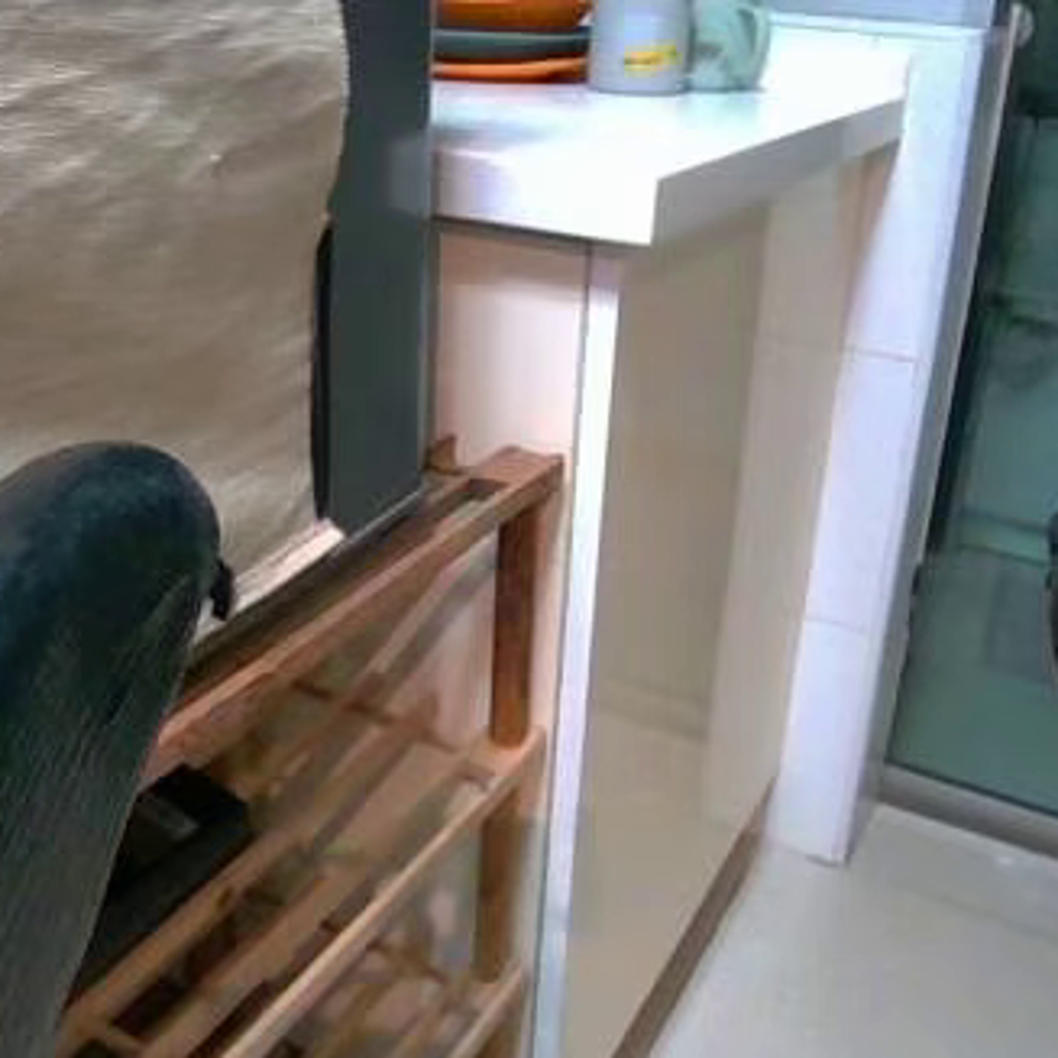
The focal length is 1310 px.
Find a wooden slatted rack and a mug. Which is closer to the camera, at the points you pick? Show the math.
Wooden slatted rack: at (202, 1046), depth: about 60.0 cm
Mug: at (639, 56), depth: about 99.0 cm
Compare the depths: 60.0 < 99.0
Closer: wooden slatted rack
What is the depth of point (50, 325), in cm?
39.4
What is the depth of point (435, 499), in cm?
68.6
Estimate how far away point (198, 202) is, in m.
0.44
